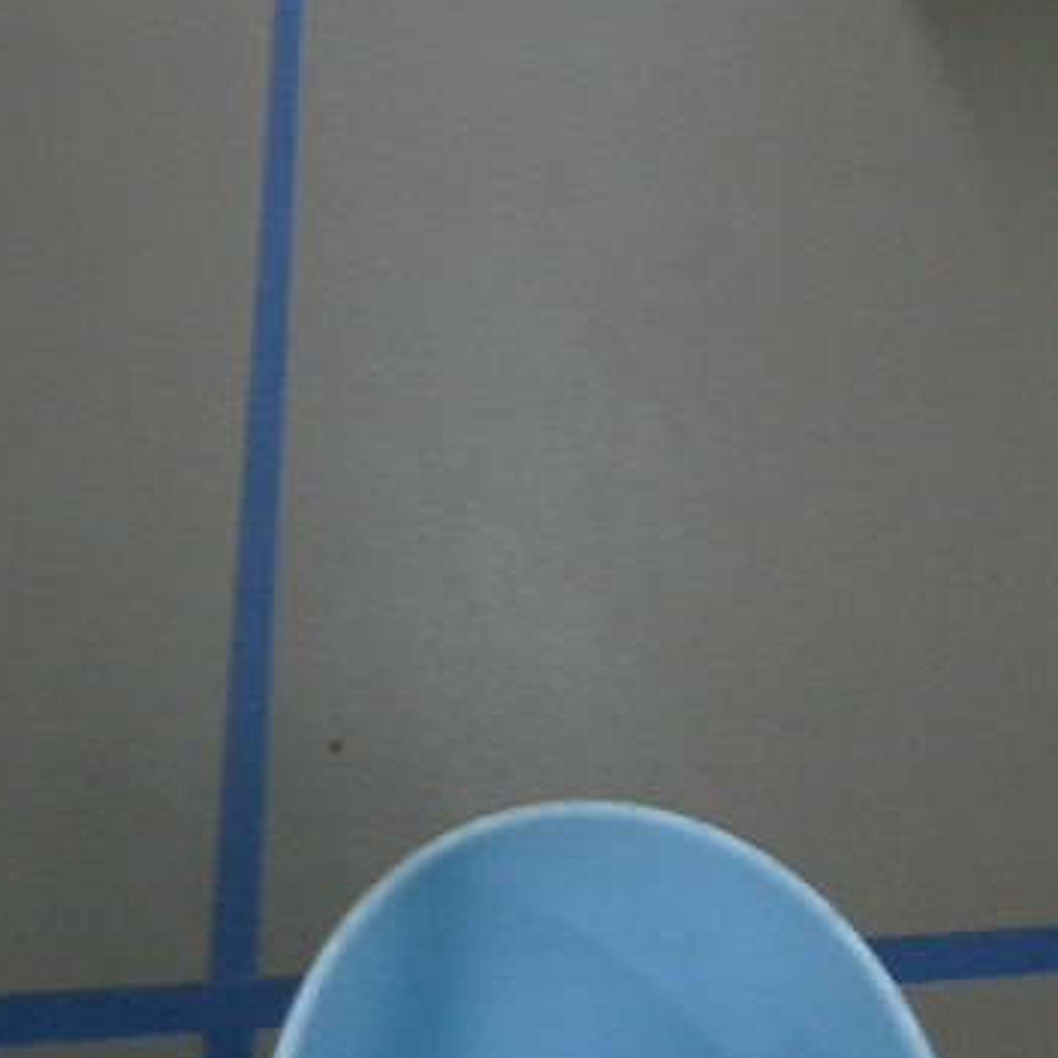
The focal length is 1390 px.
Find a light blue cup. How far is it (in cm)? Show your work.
Pixel: (583, 984)
Opposite edges: (302, 987), (893, 987)
Size in the image = 893 − 302 = 591 px
Real size ≈ 7.2 cm
Distance = focal length × real size / size in the image = 1390 × 7.2 / 591 = 16.9 cm
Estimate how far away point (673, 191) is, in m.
0.447
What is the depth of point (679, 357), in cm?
40.2
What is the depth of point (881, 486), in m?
0.375
